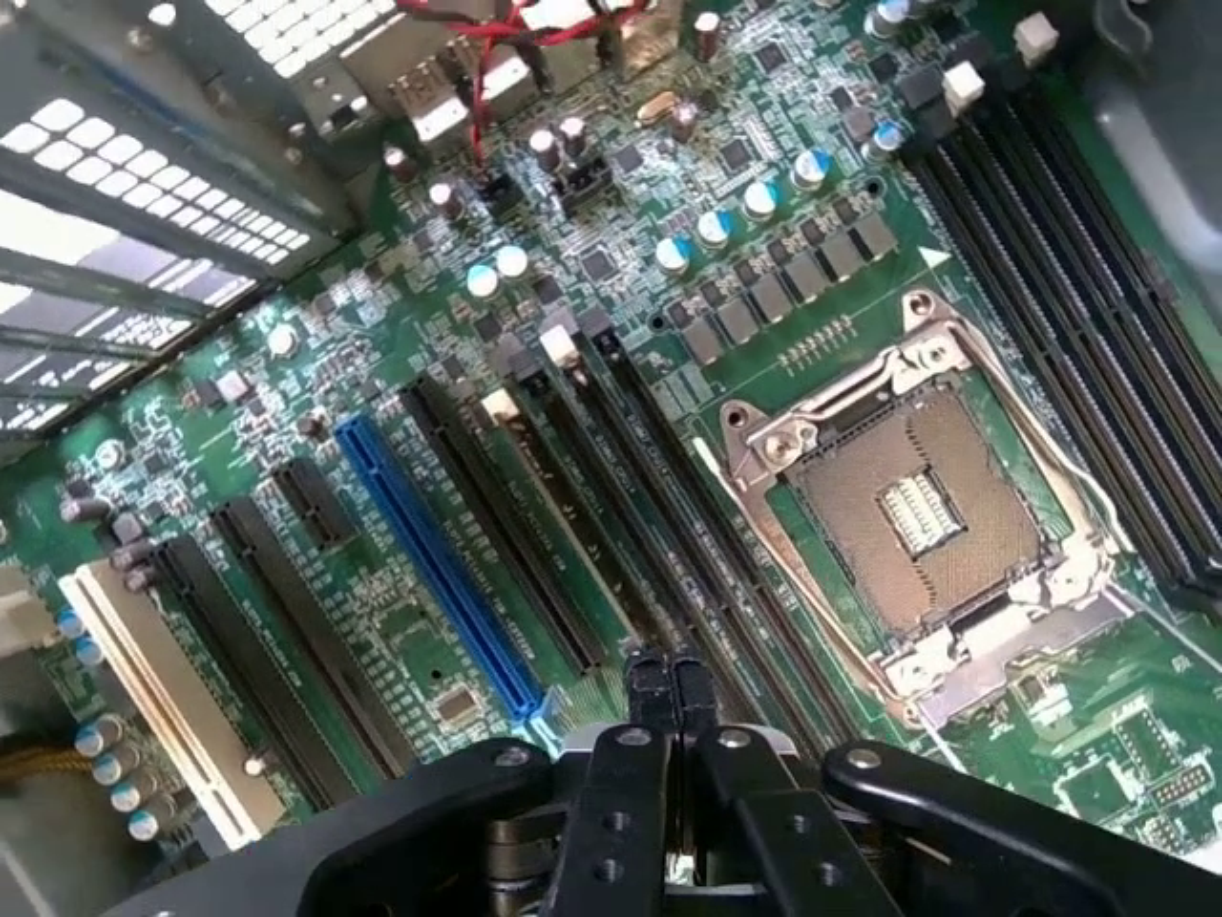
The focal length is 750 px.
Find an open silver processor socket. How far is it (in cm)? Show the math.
Location: (917, 505)
Opposite edges: (839, 381), (1031, 659)
Apparent size = √((1031 − 839)² + (659 − 381)²) = 338 px
Real size ≈ 8.7 cm
Distance from the camera = focal length × real size / apparent size = 750 × 8.7 / 338 = 19.3 cm
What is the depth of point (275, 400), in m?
0.20
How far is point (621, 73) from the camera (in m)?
0.19
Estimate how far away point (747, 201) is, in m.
0.19
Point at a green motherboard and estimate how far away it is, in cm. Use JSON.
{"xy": [384, 633], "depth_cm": 20.8}
